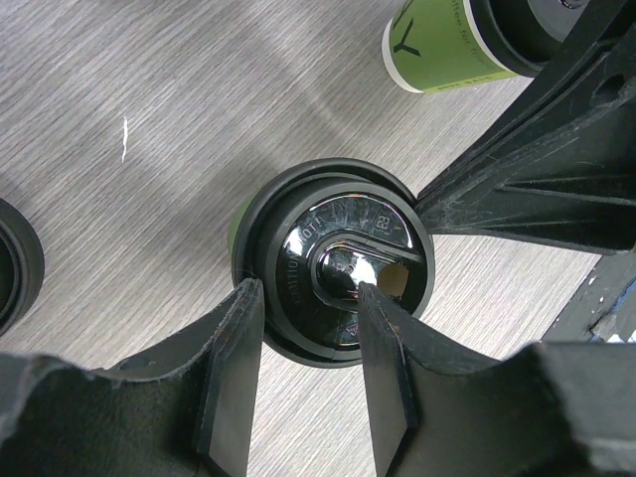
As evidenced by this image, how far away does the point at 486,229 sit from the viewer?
0.525 ft

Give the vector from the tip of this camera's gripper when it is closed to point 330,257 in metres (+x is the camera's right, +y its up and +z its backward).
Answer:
(0.008, 0.012, -0.002)

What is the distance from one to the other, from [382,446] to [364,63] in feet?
0.836

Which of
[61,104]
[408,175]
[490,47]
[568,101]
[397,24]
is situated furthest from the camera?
[408,175]

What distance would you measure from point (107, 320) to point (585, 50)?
0.264m

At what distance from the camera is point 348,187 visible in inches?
5.86

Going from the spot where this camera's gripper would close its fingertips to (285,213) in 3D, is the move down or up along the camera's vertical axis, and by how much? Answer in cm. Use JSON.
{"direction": "up", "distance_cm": 2.8}

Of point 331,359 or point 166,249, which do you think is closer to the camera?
point 331,359

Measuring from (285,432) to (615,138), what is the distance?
0.876 feet

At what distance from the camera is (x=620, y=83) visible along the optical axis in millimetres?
110

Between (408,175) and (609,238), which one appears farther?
(408,175)

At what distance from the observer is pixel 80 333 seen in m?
0.229

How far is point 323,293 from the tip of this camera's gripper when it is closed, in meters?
0.006

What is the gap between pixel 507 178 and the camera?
14.3cm

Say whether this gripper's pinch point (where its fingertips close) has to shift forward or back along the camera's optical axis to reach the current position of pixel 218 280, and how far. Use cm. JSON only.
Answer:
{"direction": "forward", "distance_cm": 10.7}

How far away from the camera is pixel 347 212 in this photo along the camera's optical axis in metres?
0.152

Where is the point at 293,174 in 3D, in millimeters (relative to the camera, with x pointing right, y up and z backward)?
(-10, 26, -153)

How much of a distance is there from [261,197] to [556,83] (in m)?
0.111

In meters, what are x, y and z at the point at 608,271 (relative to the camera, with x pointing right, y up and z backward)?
(0.307, -0.033, -0.408)

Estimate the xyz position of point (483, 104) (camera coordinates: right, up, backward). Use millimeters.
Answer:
(137, 113, -322)

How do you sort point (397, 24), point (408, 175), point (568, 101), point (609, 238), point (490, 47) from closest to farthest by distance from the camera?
point (568, 101) < point (609, 238) < point (490, 47) < point (397, 24) < point (408, 175)

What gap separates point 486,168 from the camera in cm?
14.2

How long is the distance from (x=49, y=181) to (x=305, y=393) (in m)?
0.216

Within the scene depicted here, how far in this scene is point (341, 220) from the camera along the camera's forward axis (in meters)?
0.152

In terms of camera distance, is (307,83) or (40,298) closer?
(40,298)

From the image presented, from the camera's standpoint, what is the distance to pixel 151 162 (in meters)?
0.233
